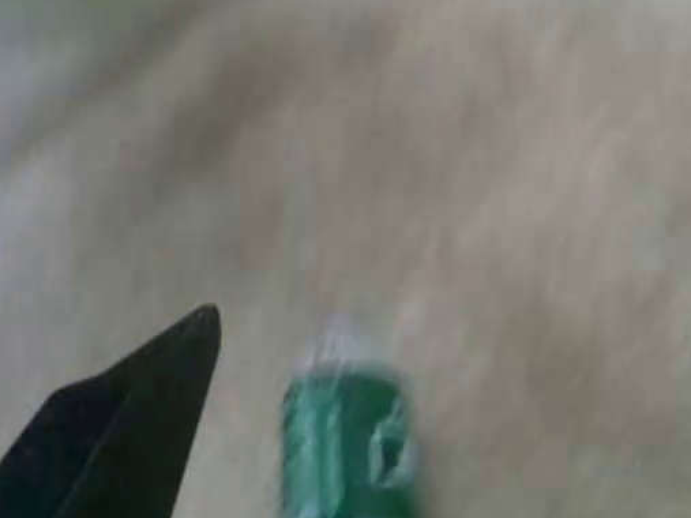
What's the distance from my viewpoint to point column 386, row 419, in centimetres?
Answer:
27.6 cm
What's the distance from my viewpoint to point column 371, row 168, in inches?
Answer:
16.5 in
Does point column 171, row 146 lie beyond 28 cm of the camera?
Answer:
yep
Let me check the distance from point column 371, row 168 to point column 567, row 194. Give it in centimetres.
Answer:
12.1 cm
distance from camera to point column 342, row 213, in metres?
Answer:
0.408 m
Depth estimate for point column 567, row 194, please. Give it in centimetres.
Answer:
37.1 cm
